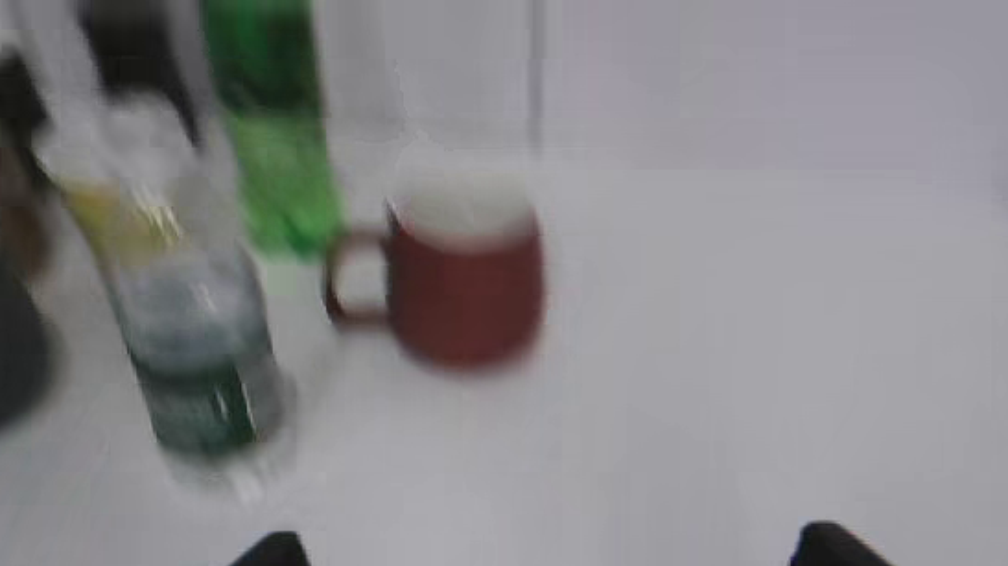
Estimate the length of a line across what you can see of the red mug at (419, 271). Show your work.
Physical span ≈ 11.4 cm
Edges: (325, 271), (542, 271)
Span in the image = 542 - 325 = 217 px
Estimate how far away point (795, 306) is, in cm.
54.8
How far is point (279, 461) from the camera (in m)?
0.425
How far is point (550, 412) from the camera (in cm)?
47.0
